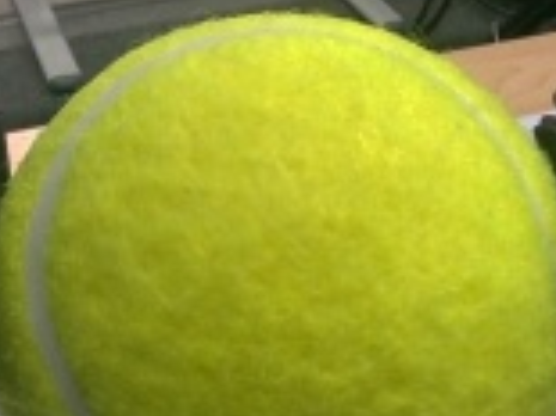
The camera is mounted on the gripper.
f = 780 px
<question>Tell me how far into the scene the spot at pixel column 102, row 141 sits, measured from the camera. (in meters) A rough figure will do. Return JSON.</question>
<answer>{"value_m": 0.08}</answer>
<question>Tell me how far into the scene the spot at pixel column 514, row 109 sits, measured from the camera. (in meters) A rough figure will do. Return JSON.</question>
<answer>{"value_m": 0.53}</answer>
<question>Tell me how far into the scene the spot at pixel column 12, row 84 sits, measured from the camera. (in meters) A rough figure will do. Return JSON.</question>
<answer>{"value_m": 1.61}</answer>
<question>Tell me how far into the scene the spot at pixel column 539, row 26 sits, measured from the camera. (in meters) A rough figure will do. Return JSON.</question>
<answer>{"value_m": 1.68}</answer>
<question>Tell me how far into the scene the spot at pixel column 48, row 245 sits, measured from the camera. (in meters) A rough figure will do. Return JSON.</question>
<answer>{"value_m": 0.08}</answer>
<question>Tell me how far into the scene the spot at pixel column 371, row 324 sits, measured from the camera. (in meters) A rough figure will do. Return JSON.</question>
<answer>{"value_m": 0.08}</answer>
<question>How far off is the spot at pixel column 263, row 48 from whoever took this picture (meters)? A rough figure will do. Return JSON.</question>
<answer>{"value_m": 0.09}</answer>
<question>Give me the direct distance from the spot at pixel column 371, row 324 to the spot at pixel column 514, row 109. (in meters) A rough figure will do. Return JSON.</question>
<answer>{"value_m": 0.48}</answer>
